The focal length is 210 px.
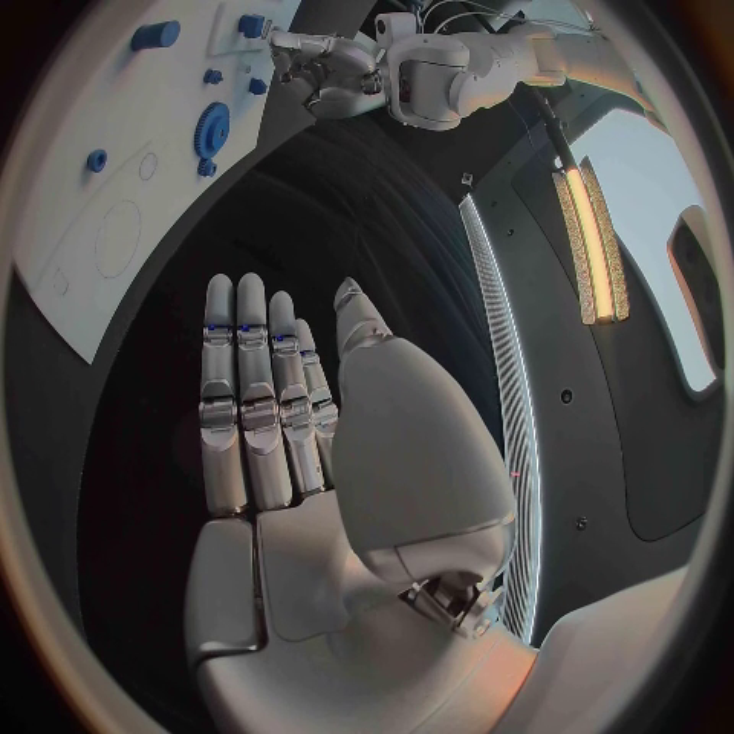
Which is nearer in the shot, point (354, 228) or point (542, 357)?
point (354, 228)

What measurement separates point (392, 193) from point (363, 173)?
241mm

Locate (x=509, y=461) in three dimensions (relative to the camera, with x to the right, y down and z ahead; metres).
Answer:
(0.937, 0.472, 1.050)

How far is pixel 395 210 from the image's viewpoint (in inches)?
42.77

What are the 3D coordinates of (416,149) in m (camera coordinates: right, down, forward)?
(0.726, -2.296, 2.064)

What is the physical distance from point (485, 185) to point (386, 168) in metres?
1.897

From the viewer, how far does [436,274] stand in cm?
114.8

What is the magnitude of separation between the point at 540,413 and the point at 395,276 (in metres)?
1.179

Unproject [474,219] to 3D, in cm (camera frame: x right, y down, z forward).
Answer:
(142.3, -148.9, 210.0)

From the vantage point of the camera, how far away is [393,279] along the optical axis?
852mm

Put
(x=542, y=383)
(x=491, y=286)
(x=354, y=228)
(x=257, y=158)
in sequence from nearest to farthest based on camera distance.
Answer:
(x=257, y=158), (x=354, y=228), (x=542, y=383), (x=491, y=286)

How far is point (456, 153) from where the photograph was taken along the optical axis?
79.87 inches

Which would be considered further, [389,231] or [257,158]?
[389,231]

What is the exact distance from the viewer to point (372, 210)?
3.041ft

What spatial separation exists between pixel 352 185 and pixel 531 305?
1481mm

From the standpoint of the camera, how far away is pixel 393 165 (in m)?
1.407

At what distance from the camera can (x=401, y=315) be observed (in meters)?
0.815

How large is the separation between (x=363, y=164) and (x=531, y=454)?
180.9 centimetres

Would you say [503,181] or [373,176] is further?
[503,181]

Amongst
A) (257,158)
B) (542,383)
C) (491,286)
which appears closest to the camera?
(257,158)

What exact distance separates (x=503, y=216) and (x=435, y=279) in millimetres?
1587

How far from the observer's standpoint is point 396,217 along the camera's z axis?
1.068 metres

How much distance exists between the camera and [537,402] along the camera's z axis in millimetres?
1070
